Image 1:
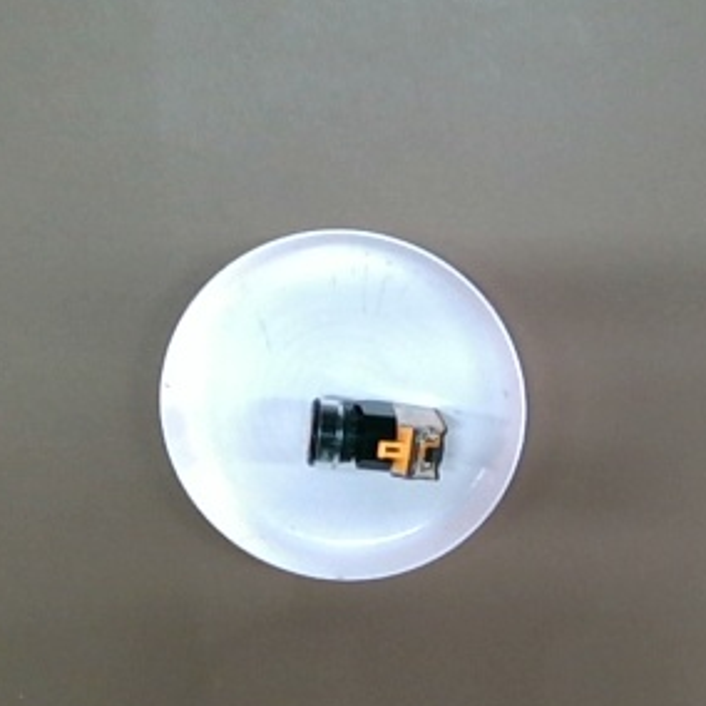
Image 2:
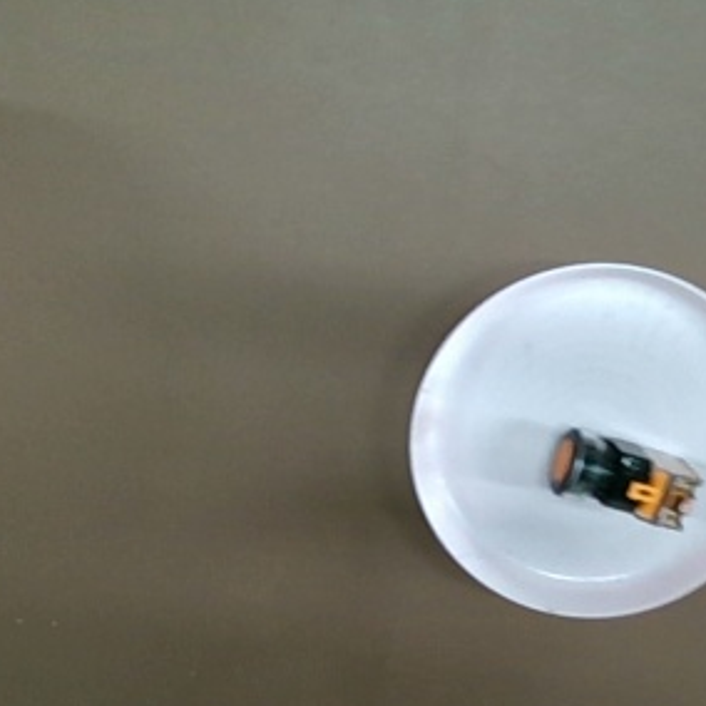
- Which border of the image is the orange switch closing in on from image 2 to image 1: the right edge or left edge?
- Left edge.
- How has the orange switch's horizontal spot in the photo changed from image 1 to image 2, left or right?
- Right.
